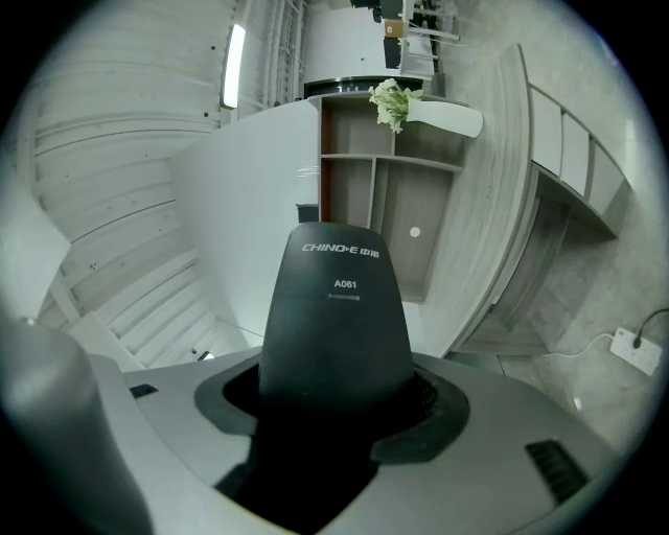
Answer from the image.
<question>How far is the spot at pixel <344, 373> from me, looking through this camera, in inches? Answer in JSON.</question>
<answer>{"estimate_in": 2.5}</answer>
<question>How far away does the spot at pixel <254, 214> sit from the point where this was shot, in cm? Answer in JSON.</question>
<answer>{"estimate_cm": 92.0}</answer>
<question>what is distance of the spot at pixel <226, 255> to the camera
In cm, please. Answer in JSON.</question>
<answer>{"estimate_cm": 117.9}</answer>
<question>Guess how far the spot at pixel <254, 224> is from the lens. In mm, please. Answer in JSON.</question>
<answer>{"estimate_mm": 954}</answer>
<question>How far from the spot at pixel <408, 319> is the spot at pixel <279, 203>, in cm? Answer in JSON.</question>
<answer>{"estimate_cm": 107.5}</answer>
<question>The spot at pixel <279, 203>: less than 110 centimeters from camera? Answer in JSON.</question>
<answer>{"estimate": true}</answer>
